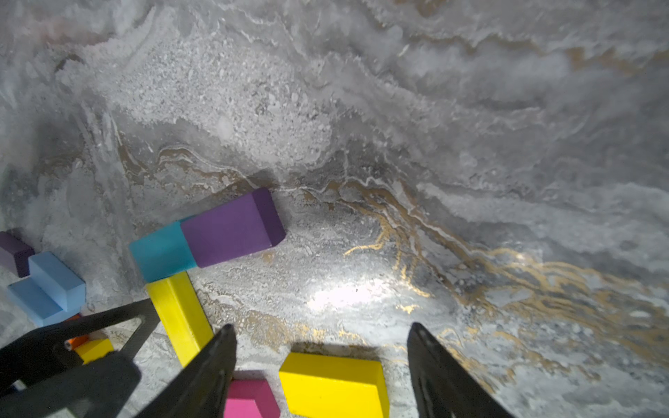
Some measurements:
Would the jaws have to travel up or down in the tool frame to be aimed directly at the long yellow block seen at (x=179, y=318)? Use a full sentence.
In the gripper's own frame, the vertical direction toward the long yellow block seen at (x=179, y=318) is down.
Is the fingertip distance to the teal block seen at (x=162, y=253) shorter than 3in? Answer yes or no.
no
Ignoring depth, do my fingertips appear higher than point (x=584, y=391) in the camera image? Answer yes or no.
Yes.
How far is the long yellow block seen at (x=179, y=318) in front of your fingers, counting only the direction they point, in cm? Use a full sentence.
Measured along the approach axis, the fingertips are short of the long yellow block seen at (x=179, y=318) by 5.4cm.
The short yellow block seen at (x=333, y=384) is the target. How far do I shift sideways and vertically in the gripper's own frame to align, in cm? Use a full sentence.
The sideways and vertical offset from the gripper's axis to the short yellow block seen at (x=333, y=384) is 0.4cm right and 5.4cm down.
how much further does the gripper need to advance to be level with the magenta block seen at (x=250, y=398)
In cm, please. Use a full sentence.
Measured along the approach axis, the fingertips are short of the magenta block seen at (x=250, y=398) by 2.7cm.
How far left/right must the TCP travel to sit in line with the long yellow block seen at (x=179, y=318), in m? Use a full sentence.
The TCP must translate sideways to align with the long yellow block seen at (x=179, y=318), by 0.106m left.
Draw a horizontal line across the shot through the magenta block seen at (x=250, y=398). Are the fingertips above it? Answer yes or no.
Yes.
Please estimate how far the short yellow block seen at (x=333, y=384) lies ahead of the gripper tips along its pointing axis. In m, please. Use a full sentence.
Depth-wise, along the approach, the short yellow block seen at (x=333, y=384) lies in front of the fingers by 0.013m.
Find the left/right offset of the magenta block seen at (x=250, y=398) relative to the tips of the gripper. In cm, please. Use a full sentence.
To line the gripper up with the magenta block seen at (x=250, y=398), it needs to move 5.3cm left.
